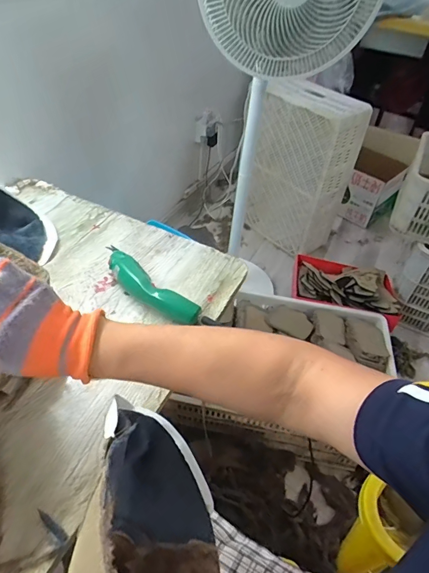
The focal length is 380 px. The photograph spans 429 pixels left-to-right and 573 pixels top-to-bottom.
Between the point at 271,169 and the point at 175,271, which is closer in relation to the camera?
the point at 175,271

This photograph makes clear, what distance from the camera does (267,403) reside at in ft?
1.159

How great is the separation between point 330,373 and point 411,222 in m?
1.049

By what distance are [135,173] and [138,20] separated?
520 millimetres

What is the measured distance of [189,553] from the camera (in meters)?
0.340

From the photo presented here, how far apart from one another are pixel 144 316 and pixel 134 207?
105.1 centimetres

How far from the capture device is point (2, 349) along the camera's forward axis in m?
0.326

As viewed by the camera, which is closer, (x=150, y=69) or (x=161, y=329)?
(x=161, y=329)

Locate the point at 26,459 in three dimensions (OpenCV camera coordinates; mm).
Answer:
(-232, 213, 472)

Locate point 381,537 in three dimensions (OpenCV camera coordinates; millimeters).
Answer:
(239, 360, 550)

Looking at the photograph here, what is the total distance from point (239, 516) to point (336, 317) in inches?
23.74

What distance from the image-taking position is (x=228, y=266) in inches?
30.34

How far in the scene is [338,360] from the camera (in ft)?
1.130

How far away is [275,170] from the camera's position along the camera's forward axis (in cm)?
158.2

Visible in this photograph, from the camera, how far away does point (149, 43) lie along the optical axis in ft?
4.097

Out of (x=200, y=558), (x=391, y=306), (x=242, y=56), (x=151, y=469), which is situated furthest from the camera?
(x=391, y=306)

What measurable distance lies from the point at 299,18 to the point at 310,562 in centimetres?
115.2

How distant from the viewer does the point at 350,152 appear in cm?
146.2

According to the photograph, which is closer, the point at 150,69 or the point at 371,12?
the point at 371,12

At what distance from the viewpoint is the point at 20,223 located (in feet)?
2.530

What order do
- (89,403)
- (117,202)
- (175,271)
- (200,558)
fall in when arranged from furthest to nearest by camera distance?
(117,202)
(175,271)
(89,403)
(200,558)

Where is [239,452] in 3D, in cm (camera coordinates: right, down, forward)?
(6.6, 43.4, 100.4)

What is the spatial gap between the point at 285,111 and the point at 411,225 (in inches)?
24.32
